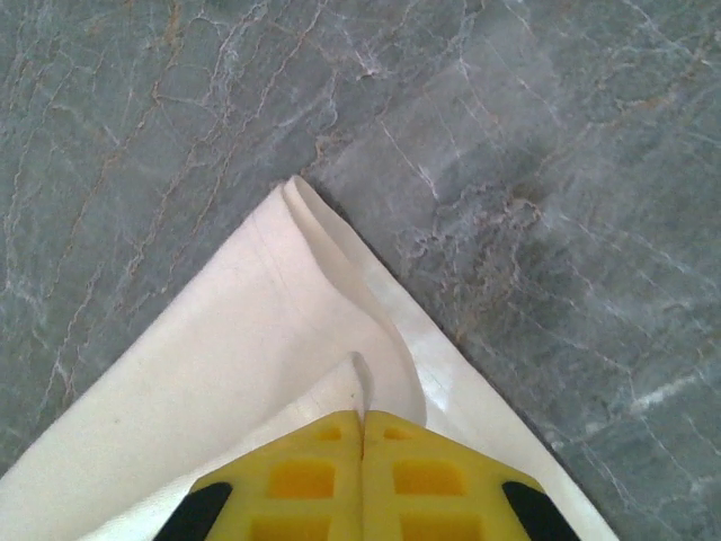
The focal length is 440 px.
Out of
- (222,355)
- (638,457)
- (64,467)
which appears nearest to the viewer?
(638,457)

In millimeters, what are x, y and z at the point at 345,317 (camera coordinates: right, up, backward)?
(-7, -18, -154)

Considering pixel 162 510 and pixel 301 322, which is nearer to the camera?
pixel 301 322

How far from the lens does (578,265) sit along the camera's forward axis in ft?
0.444

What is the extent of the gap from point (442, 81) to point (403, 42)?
0.017 m

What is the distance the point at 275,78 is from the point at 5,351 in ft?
0.623

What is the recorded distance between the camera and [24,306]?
0.667ft

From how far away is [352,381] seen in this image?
148 millimetres

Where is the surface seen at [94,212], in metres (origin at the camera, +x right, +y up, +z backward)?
(-0.113, 0.023, -0.182)

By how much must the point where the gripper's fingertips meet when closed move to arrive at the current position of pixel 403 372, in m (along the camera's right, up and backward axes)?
(0.013, -0.001, -0.058)

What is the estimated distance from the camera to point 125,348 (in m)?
0.191

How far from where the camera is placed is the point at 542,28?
12.6 centimetres

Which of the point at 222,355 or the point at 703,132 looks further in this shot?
the point at 222,355

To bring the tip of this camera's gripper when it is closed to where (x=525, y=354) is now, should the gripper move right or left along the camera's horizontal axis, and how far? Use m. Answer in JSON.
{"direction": "right", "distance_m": 0.053}

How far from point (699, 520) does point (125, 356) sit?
220mm

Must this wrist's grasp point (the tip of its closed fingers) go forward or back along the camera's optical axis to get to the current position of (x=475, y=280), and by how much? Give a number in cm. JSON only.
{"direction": "forward", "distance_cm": 5.2}

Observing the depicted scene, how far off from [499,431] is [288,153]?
120 mm

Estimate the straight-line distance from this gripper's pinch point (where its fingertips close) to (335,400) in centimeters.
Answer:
6.0

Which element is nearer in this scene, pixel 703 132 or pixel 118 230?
pixel 703 132

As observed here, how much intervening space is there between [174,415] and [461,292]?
0.426ft

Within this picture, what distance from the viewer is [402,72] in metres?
0.138

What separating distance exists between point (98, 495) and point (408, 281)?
177mm

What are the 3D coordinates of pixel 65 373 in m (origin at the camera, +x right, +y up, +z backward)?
(-0.140, -0.050, -0.204)

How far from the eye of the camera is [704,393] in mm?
133

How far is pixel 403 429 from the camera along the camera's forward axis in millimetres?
81

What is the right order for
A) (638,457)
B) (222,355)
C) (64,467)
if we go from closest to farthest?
1. (638,457)
2. (222,355)
3. (64,467)

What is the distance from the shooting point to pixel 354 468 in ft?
0.221
